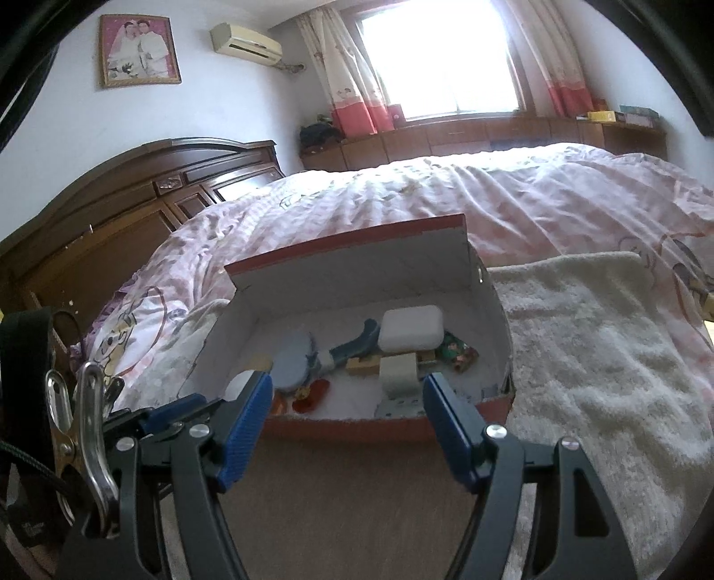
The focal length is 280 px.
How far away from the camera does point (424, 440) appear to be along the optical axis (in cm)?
15.9

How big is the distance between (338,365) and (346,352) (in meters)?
0.016

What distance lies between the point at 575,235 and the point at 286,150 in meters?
2.317

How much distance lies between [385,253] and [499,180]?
345 millimetres

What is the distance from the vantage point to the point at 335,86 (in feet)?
6.287

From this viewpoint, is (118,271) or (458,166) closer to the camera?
(458,166)

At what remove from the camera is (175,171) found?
41.62 inches

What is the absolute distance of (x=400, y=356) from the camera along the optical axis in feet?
0.666

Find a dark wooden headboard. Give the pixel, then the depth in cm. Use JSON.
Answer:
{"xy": [147, 196], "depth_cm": 92.7}

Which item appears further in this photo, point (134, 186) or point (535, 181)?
point (134, 186)

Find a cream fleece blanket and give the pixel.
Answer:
(589, 339)

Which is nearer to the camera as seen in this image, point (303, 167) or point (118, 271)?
point (118, 271)

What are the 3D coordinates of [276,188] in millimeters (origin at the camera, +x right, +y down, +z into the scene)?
(-290, -492, 1043)

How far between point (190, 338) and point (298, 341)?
0.673 ft

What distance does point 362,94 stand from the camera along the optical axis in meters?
1.984

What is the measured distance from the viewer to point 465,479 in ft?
0.203

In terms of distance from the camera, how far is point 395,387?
0.632 ft

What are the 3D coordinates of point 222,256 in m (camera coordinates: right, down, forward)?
(-0.313, -0.126, 0.637)

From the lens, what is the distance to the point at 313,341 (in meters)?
0.282
